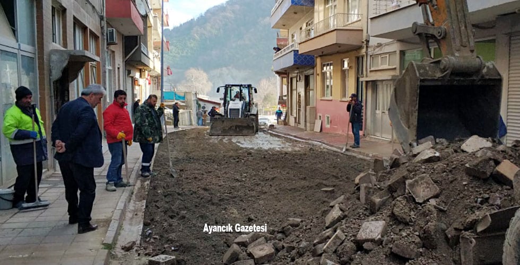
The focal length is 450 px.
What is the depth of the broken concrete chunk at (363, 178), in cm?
592.2
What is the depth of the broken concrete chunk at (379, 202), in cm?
490.2
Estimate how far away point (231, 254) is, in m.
4.812
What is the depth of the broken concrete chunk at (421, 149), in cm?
579.7
